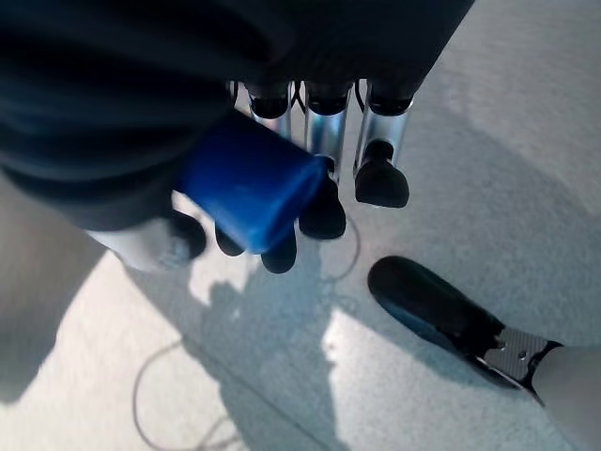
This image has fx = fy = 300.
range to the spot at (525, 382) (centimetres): 28
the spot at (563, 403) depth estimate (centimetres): 23
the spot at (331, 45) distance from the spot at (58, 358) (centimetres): 53
